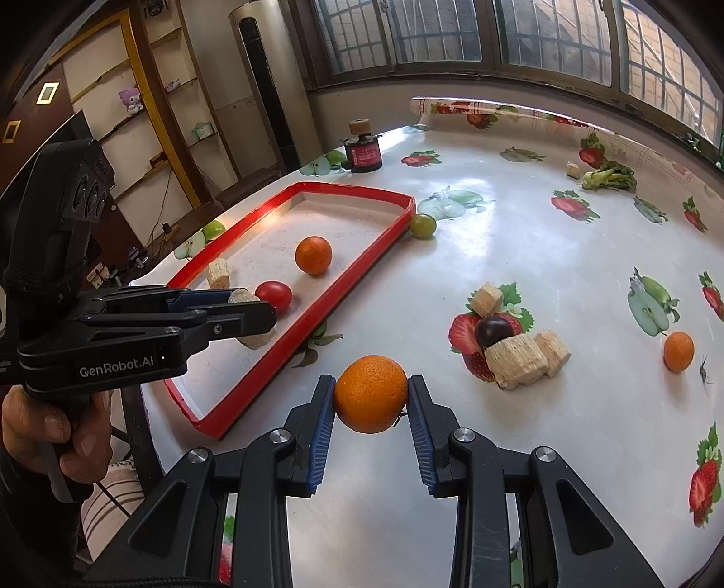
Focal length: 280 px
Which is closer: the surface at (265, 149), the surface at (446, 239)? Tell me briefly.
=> the surface at (446, 239)
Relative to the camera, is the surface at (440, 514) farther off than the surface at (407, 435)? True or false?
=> false
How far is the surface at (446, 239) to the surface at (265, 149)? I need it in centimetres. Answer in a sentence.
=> The distance is about 216 centimetres.
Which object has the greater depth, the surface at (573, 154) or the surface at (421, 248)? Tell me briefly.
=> Farther: the surface at (573, 154)
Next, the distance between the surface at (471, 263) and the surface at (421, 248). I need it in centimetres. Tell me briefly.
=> Close to 5 centimetres.
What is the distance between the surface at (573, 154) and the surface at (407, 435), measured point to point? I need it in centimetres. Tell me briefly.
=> Roughly 59 centimetres.
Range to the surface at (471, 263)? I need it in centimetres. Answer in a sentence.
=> That's 25 centimetres.
